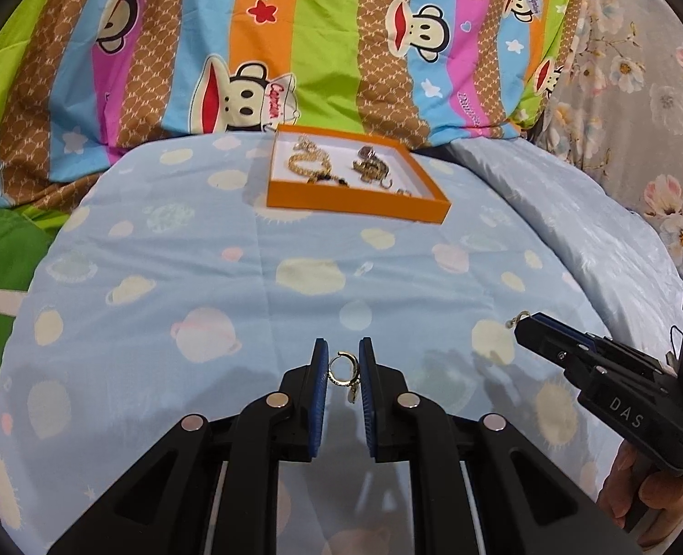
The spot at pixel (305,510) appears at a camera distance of 0.109m.
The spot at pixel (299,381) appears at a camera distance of 0.091m.
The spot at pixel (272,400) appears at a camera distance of 0.078m.
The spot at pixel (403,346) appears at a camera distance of 0.194m.
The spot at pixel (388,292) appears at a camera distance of 0.227m.
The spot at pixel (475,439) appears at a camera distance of 0.063m.
